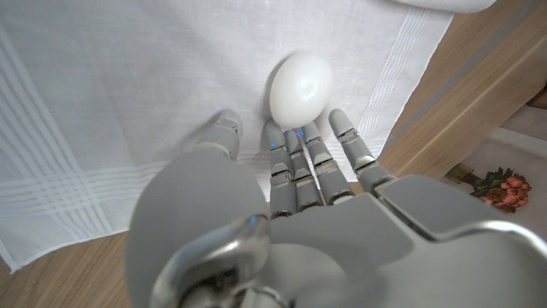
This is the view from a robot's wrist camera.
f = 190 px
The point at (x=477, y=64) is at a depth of 8.5 in.
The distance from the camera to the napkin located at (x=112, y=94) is 4.4 in.
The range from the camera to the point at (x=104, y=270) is 7.0 in.
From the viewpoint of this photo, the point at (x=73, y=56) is 3.9 in away.
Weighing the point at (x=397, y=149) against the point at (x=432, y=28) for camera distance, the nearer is the point at (x=432, y=28).
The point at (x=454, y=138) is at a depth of 11.1 in.
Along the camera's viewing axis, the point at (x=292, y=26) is 5.0 in out.
